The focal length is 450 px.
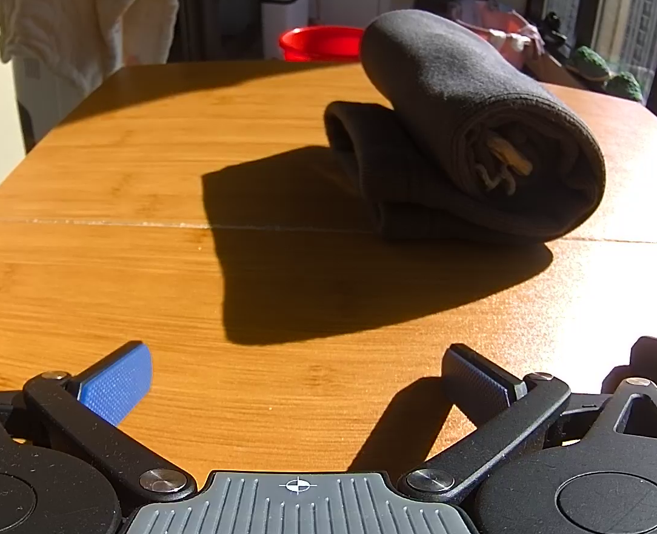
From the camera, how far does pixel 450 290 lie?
190 millimetres

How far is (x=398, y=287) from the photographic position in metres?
0.19

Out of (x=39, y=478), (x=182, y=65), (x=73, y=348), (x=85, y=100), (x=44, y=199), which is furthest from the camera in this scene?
(x=182, y=65)

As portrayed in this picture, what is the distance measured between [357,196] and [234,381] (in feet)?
0.41

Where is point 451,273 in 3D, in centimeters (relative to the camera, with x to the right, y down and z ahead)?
(5.5, 0.3, 19.7)

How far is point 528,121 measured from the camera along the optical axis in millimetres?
169

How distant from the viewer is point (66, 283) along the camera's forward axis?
0.18 metres

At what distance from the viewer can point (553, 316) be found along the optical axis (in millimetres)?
180

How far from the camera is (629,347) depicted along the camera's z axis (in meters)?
0.17

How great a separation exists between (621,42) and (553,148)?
1.75 metres

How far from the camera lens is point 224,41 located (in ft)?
6.05

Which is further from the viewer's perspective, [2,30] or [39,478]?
[2,30]

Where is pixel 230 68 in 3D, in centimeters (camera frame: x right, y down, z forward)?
(-8.9, -18.3, 38.5)

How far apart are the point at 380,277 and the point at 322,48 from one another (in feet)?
4.21

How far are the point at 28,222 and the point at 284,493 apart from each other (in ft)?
0.73

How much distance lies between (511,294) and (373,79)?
0.14 m

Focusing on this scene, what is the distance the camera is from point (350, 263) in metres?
0.20

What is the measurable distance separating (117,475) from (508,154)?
0.19 meters

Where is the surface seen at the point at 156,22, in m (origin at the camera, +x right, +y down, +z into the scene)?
(-0.189, -0.272, 0.430)

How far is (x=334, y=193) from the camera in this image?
238 millimetres

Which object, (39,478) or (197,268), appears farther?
(197,268)

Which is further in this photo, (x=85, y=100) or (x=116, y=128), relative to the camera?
(x=85, y=100)

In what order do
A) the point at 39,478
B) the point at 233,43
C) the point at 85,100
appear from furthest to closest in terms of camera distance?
the point at 233,43 > the point at 85,100 > the point at 39,478
